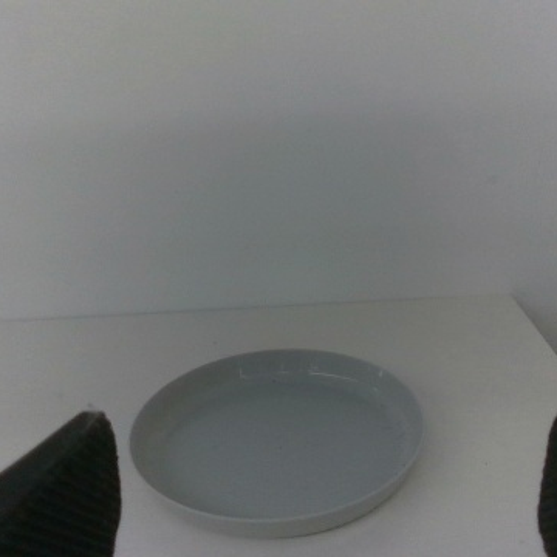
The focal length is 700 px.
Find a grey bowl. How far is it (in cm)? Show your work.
Location: (280, 441)
Endpoints: (130, 444), (421, 444)
Apparent span = 421 - 130 = 291 px
True span: about 17.9 cm
Depth = focal length * true span / apparent span = 700 * 17.9 / 291 = 43.1 cm
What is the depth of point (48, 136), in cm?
60.6
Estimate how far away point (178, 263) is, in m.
0.65
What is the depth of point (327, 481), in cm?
41.6
